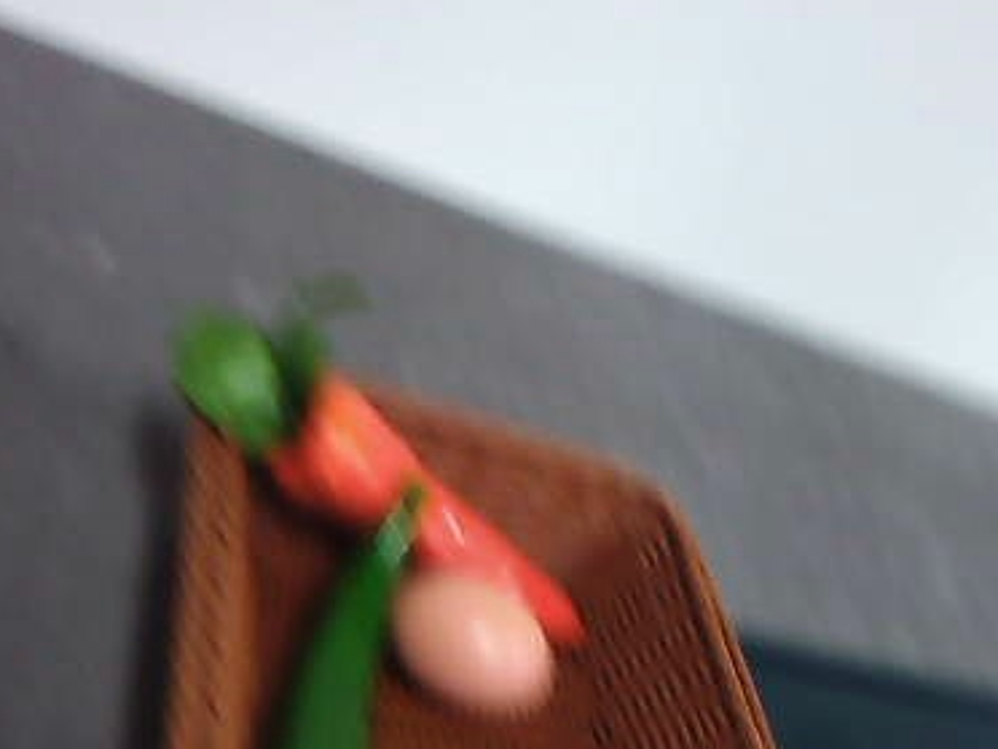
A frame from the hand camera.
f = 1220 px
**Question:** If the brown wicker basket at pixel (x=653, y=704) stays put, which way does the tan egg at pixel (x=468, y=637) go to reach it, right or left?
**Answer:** right

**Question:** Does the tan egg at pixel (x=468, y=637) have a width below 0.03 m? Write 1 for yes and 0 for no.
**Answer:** 0

